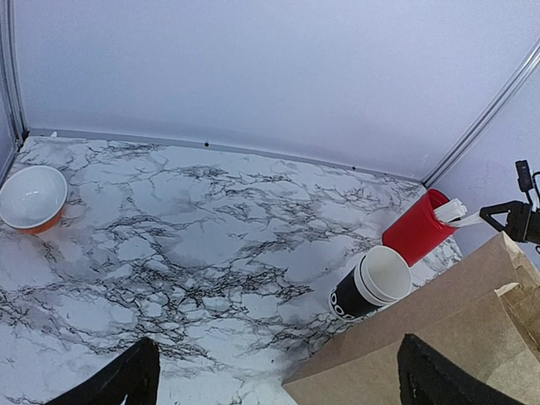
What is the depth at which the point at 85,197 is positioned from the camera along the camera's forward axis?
402 millimetres

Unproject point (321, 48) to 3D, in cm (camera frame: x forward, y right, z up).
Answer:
(49.0, 8.9, 31.0)

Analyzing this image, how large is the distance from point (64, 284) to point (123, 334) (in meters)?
0.11

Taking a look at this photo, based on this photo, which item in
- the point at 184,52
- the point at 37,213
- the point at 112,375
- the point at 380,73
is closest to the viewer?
the point at 112,375

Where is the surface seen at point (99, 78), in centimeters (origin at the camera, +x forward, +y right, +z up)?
(42.6, -33.0, 24.4)

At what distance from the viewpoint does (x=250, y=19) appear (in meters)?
0.42

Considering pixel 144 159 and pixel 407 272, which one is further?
pixel 144 159

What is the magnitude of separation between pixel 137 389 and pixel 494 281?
8.96 inches

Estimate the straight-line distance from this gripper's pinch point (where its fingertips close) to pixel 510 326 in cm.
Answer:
15.2

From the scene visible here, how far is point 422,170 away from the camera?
0.87 meters

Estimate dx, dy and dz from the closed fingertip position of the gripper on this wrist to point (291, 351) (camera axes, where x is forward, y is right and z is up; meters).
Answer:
(0.286, 0.023, -0.155)

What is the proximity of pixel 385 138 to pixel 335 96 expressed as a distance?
8.73 inches

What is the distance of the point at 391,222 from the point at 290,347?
0.42 metres

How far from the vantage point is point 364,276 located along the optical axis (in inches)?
14.36

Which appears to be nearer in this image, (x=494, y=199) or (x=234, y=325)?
(x=234, y=325)

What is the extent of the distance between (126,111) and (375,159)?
657 millimetres

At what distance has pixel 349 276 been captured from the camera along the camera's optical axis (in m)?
0.40

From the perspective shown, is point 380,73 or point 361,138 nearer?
point 380,73

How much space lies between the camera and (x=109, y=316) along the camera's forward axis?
0.31 metres

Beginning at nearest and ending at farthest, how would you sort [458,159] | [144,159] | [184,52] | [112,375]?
[112,375] < [184,52] < [144,159] < [458,159]

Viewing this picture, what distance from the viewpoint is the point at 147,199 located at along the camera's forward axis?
1.473 ft

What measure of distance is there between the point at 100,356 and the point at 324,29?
2.074 ft

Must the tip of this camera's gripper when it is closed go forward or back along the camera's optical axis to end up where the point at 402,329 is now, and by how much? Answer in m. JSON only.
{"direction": "forward", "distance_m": 0.116}

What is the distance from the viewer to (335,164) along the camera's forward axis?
29.44 inches

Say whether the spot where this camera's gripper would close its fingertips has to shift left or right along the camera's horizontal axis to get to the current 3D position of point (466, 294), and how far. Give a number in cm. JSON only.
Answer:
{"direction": "right", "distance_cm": 13.9}

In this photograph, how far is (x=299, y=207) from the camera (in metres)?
0.58

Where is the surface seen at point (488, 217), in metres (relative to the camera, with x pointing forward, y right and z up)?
(0.414, 0.383, -0.016)
